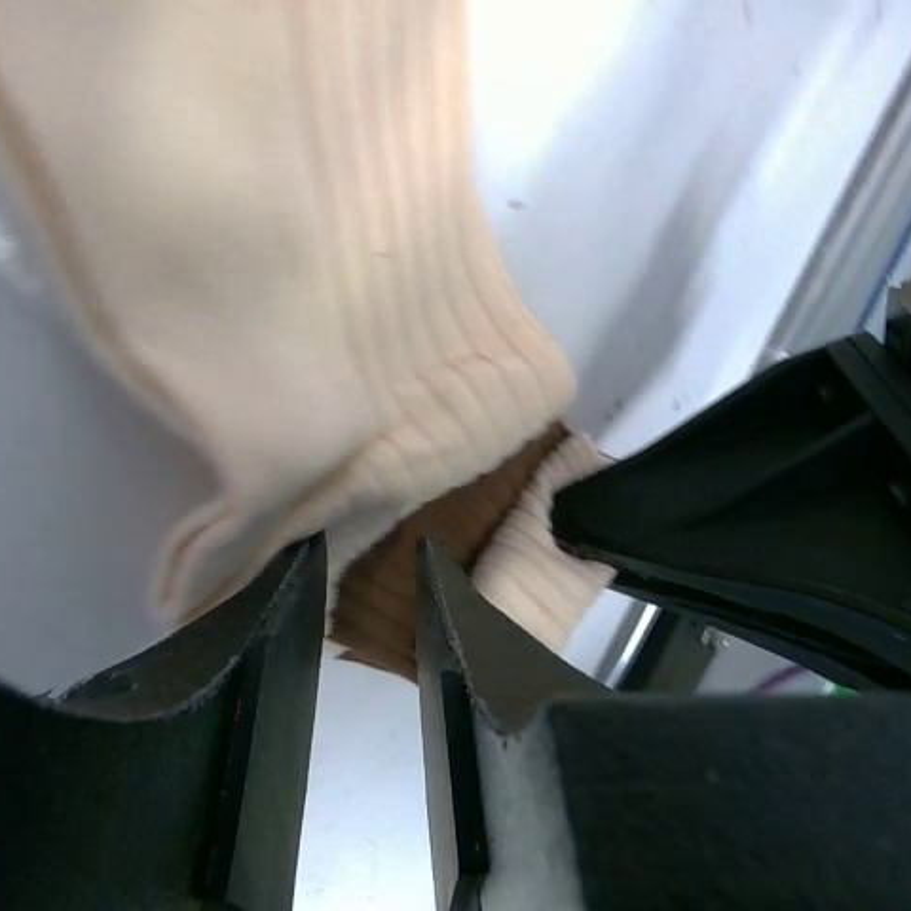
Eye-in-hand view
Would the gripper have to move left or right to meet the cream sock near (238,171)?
left

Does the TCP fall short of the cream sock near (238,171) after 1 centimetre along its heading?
yes

